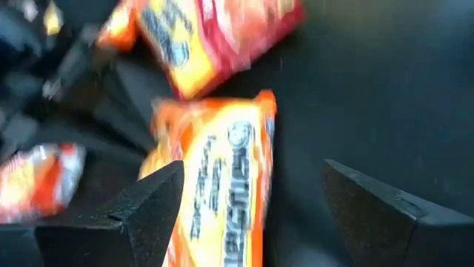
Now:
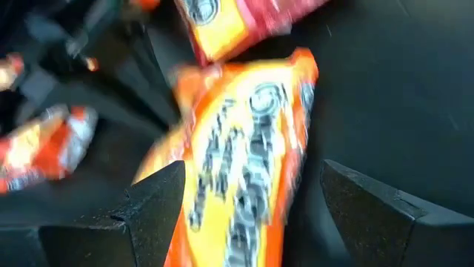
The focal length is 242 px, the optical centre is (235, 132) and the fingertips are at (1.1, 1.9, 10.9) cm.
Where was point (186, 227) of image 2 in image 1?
[186, 239]
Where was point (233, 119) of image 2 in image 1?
[216, 151]
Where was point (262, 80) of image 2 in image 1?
[236, 120]
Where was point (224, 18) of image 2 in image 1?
[195, 62]
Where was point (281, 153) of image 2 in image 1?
[256, 176]
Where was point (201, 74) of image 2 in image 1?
[179, 107]
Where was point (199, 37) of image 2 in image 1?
[175, 77]
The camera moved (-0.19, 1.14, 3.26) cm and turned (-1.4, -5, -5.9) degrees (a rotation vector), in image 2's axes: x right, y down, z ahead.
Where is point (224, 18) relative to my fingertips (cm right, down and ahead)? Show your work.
In image 1: (195, 62)
Lens distortion: small
Without the rotation = (195, 62) rotated by (1.4, 5, 5.9) degrees = (224, 54)
Shift in y = 54 - 18 = 36 px
Pixels from centre = 54 - 132 = -78 px
Depth = (focal length * move down - pixels from centre * move ahead) / shift = (242 * 1.14 - (-78) * 3.26) / 36 = (275.88 - (-254.28)) / 36 = 530.16 / 36 = 14.7 cm
Right of the camera = (x - centre x) * depth / focal length = (224 - 235) * 14.7 / 242 = -0.7 cm
Down from the camera = (y - centre y) * depth / focal length = (18 - 132) * 14.7 / 242 = -6.9 cm
From the fingertips = (right, down, depth) - fingertips = (-0.7, -6.9, 14.7) - (1.1, 1.9, 10.9) = (-1.8, -8.8, 3.8) cm
Is that point where the fingertips would close? no
